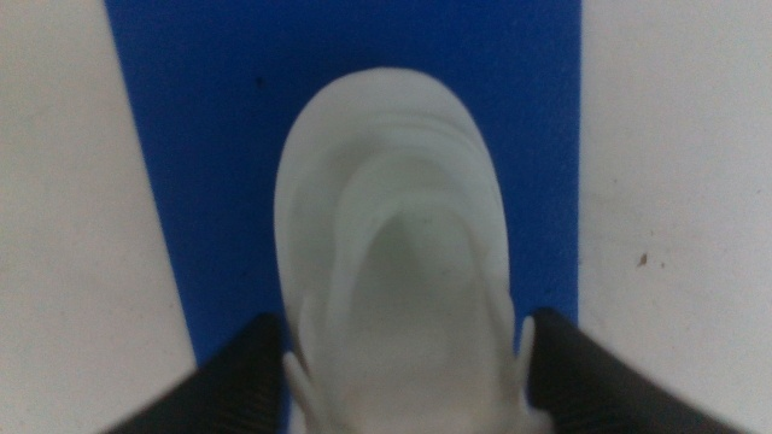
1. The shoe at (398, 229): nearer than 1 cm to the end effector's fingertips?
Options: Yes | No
No
